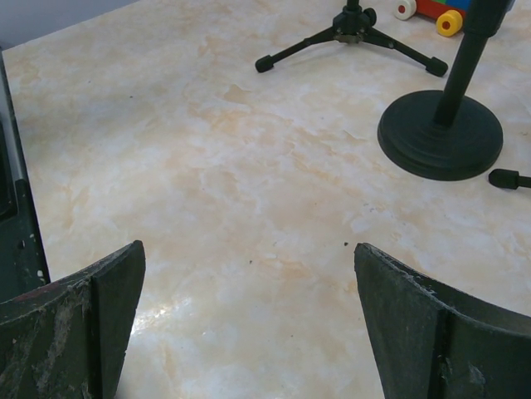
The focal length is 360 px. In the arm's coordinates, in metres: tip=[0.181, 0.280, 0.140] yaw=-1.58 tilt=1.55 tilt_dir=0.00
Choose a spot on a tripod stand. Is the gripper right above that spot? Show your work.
Tripod stand: at (350, 31)
Going straight down, the gripper lands at: (271, 348)
Offset right in the picture ≈ 0.106 m
Offset up in the picture ≈ 0.351 m
Picture right, in the arm's axes = (cos(yaw), sin(yaw)) = (cos(-1.58), sin(-1.58)) = (-0.009, -1.000)
Picture up, in the arm's axes = (-sin(yaw), cos(yaw)) = (1.000, -0.009)
Move = offset right × picture right + offset up × picture up = 0.106 × (-0.009, -1.000) + 0.351 × (1.000, -0.009) = (0.350, -0.109) m
New position = tip + move = (0.181, 0.280) + (0.350, -0.109) = (0.531, 0.171) m
Distance to move = √(0.350² + (-0.109)²) = 0.367 m
Lined up (within 0.02 m)? 0.367 ≥ 0.02, so no
